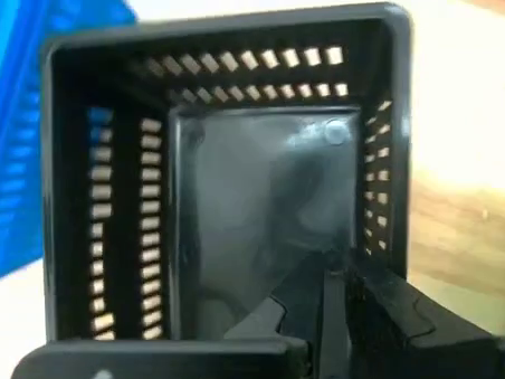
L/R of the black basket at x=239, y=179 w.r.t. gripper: left
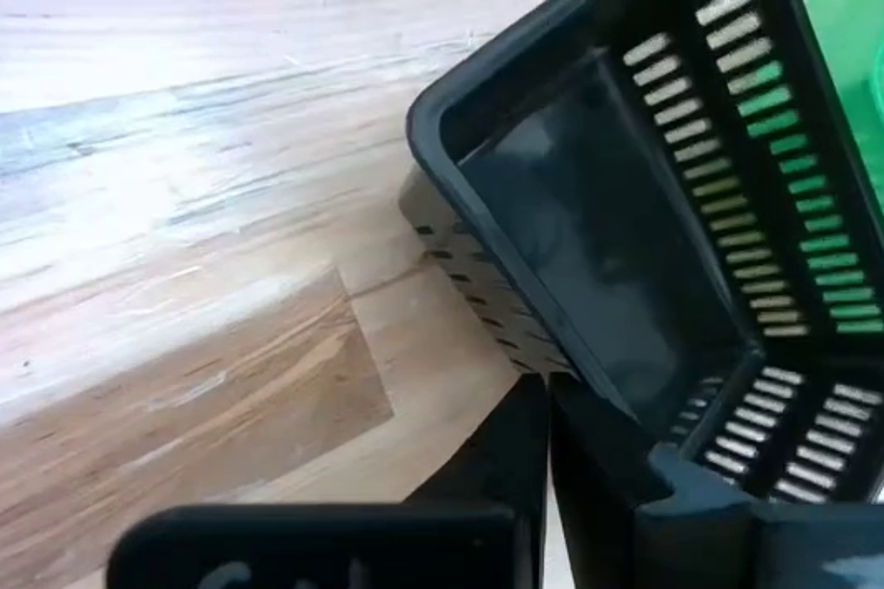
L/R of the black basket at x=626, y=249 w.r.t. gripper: right
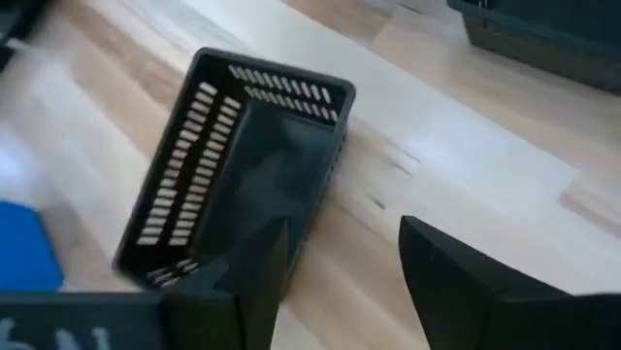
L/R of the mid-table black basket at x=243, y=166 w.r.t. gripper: left
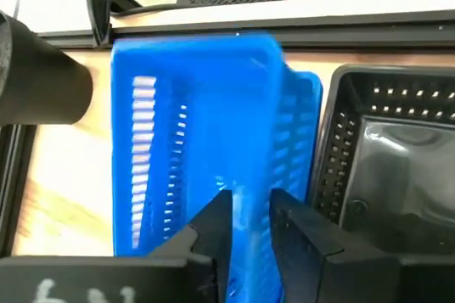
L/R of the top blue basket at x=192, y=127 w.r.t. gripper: left
